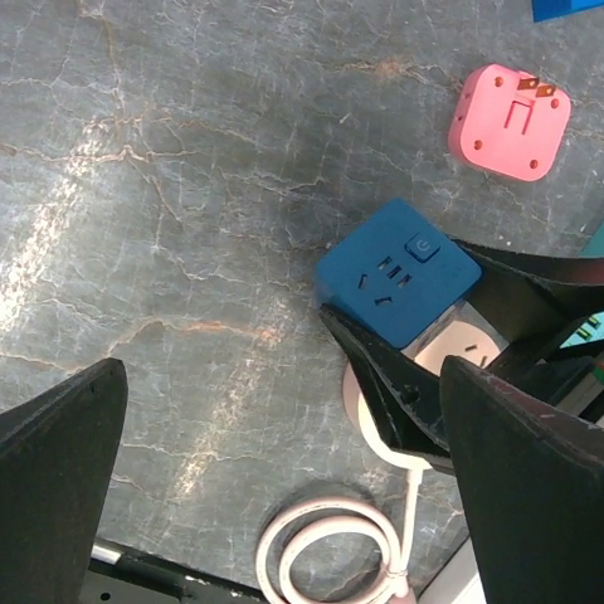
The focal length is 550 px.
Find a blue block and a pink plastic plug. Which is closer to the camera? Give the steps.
Blue block: at (395, 273), depth ≈ 25.8 cm
Pink plastic plug: at (514, 110), depth ≈ 31.1 cm
Comparison: 25.8 < 31.1
Closer: blue block
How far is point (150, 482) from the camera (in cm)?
33.9
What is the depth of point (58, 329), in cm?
30.2
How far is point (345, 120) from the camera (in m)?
0.307
